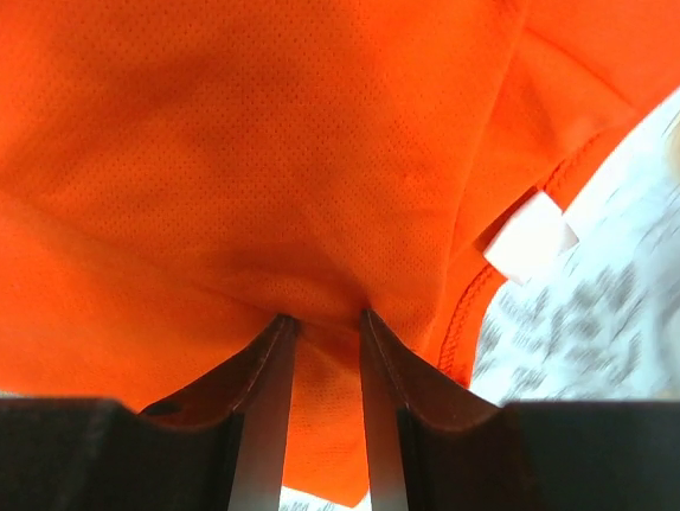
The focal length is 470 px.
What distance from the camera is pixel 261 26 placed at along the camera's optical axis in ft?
0.342

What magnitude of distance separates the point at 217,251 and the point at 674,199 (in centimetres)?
15.8

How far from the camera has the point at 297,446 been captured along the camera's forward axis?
167 millimetres

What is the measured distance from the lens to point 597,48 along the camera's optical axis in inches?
4.85

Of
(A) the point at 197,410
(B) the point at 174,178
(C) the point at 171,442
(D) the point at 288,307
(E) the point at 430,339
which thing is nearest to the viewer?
(C) the point at 171,442

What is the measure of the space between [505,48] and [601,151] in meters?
0.053

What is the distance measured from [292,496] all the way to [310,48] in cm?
18.3

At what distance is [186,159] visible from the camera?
115 millimetres

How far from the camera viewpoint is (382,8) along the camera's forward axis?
10.4 centimetres

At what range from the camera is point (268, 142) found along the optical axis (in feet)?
0.382

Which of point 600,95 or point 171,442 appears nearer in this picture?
point 171,442

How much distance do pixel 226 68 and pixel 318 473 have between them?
0.475ft

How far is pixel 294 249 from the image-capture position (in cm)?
13.0

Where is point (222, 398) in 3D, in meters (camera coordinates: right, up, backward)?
(-0.020, -0.025, -0.079)

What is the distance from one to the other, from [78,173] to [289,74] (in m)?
0.056

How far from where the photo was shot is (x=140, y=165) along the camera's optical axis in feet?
0.373

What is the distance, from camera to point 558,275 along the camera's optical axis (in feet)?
0.564

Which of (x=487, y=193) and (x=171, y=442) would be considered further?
(x=487, y=193)

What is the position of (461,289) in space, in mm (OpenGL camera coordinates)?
(42, -12, -163)

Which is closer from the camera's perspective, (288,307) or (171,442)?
(171,442)

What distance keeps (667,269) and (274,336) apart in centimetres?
16.0

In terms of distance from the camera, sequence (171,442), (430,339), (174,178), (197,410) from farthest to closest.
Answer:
1. (430,339)
2. (174,178)
3. (197,410)
4. (171,442)

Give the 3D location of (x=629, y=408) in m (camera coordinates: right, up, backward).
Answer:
(0.022, -0.011, -0.035)
